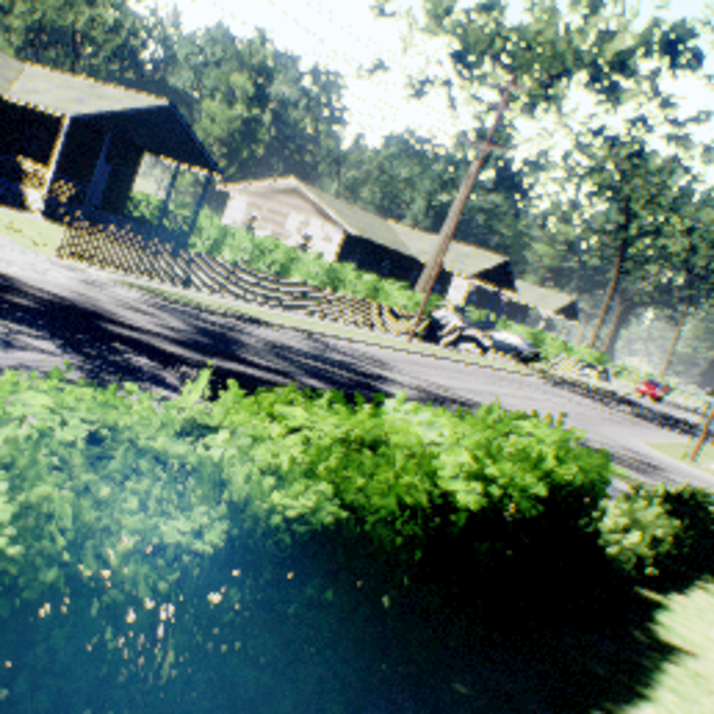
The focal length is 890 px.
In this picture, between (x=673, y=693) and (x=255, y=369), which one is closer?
(x=673, y=693)

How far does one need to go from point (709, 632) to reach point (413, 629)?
6.90 metres

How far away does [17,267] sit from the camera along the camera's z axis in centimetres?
1942

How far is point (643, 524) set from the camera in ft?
41.3

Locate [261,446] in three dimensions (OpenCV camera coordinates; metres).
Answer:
(-0.50, 0.45, 4.38)

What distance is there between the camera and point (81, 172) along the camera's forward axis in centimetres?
4341

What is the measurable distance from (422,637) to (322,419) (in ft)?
5.29

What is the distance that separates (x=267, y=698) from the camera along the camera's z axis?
4.19 metres

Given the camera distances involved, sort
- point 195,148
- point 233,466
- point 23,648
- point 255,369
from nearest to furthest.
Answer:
point 23,648, point 233,466, point 255,369, point 195,148

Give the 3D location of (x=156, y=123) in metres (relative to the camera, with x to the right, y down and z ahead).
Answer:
(-9.41, -10.82, 39.86)

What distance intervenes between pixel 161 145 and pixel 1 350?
31.1m

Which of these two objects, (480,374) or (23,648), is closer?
(23,648)

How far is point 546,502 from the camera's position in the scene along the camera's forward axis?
25.0ft

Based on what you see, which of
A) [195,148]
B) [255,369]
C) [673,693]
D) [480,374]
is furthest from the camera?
[195,148]

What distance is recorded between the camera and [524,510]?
693 cm

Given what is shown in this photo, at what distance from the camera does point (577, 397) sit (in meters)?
47.8

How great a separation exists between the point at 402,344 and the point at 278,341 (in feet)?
49.1

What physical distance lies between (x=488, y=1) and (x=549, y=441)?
43114 mm

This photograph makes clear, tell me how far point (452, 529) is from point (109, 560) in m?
3.44

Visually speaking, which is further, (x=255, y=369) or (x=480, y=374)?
(x=480, y=374)

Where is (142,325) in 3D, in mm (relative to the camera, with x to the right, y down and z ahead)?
(-4580, -675, 18137)

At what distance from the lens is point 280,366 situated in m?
19.8

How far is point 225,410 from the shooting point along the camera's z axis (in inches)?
183
